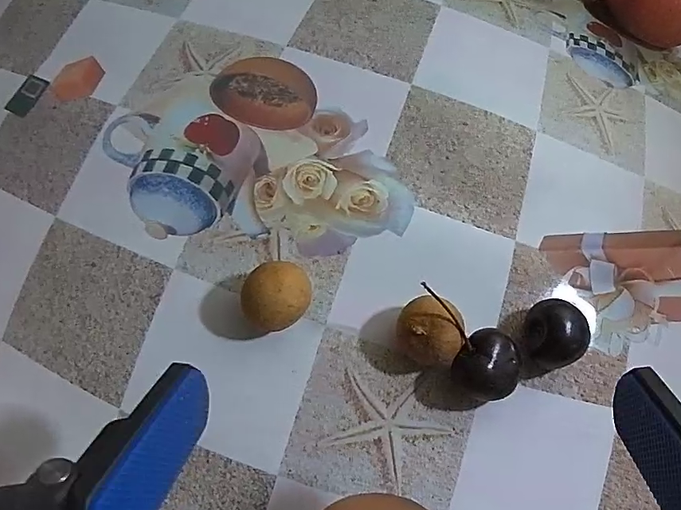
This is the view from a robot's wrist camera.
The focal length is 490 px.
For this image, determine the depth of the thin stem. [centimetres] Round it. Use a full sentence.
The thin stem lies at roughly 17 centimeters from the camera.
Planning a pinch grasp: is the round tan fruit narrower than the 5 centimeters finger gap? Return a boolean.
true
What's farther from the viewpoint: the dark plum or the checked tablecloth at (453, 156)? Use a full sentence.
Of the two, the dark plum and the checked tablecloth, the farther is the checked tablecloth.
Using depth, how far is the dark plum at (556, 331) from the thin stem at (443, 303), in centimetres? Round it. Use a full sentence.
In the real scene, the dark plum and the thin stem are separated by 5 centimeters, point to point.
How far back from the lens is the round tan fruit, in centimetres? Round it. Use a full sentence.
In this image, the depth of the round tan fruit is roughly 16 centimeters.
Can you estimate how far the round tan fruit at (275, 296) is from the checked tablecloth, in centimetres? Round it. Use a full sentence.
The real-world distance between the checked tablecloth and the round tan fruit is approximately 11 centimeters.
